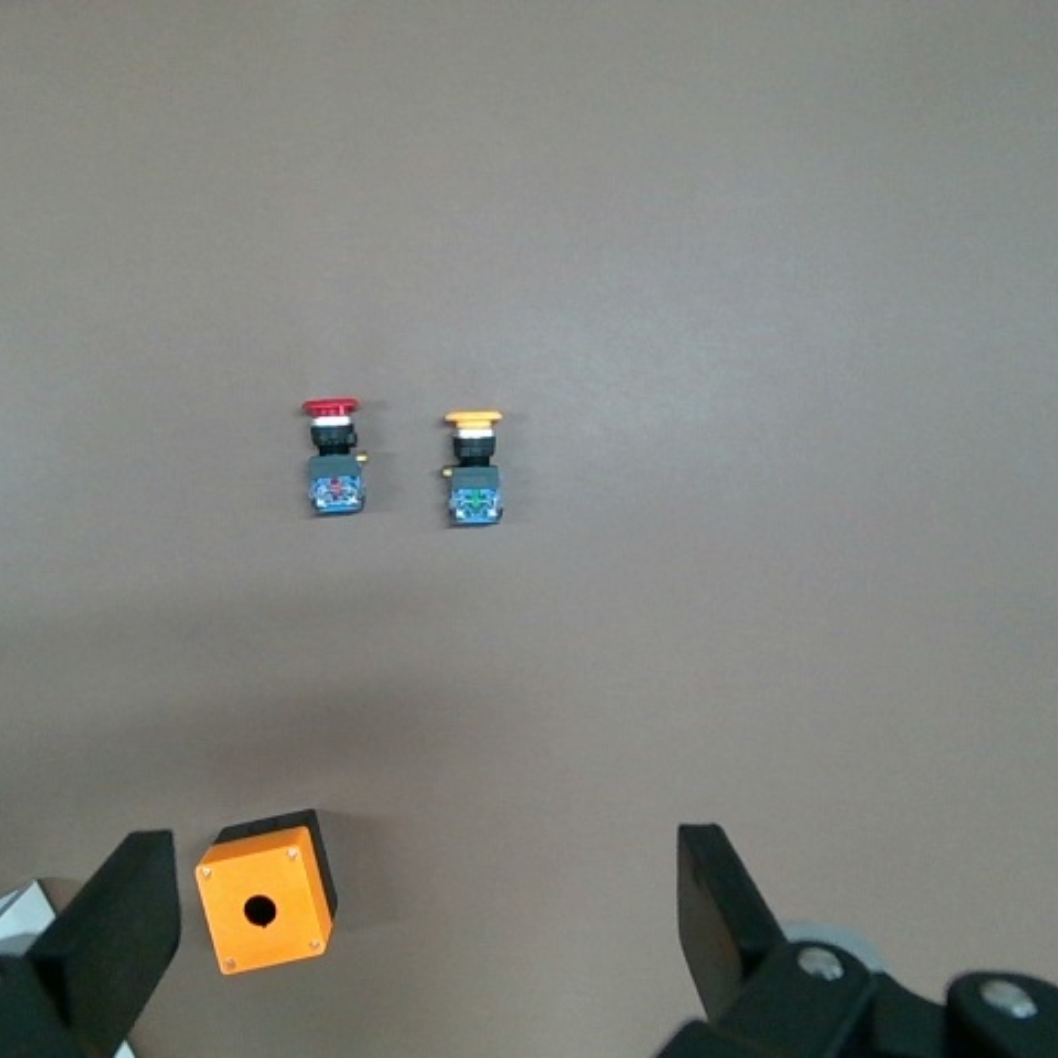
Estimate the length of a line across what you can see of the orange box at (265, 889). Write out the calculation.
Real span ≈ 9.7 cm
Edges: (251, 822), (282, 962)
Apparent span = √((282 - 251)² + (962 - 822)²) = 143 px
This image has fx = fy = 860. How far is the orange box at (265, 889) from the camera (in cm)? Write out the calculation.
Distance = focal length × real span / apparent span = 860 × 9.7 / 143 = 58.3 cm
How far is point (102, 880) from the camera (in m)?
0.131
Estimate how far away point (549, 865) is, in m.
0.629
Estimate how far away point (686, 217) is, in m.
0.593
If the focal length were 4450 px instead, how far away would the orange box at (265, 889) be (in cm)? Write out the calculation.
Distance = focal length × real span / apparent span = 4450 × 9.7 / 143 = 301.9 cm
